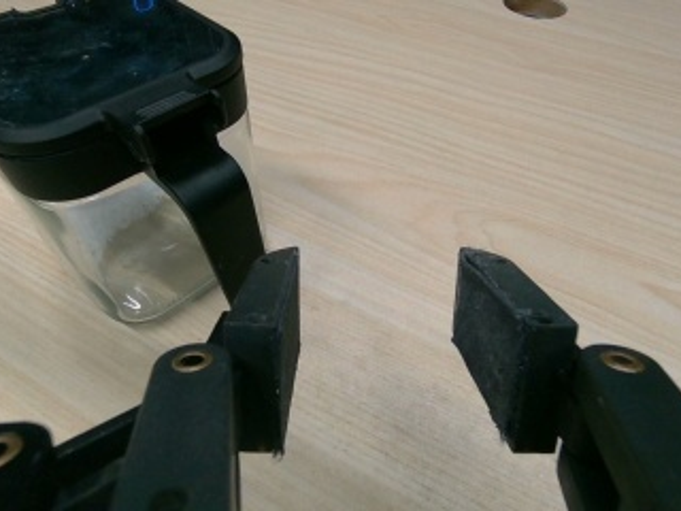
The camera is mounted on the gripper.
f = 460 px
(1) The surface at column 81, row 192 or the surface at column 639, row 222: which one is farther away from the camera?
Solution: The surface at column 639, row 222.
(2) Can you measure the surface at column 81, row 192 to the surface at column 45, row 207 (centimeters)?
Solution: 1.3 centimeters.
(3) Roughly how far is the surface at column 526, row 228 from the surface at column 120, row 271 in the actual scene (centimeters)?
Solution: 16.8 centimeters.
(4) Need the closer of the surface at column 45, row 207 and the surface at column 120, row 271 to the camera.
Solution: The surface at column 45, row 207.
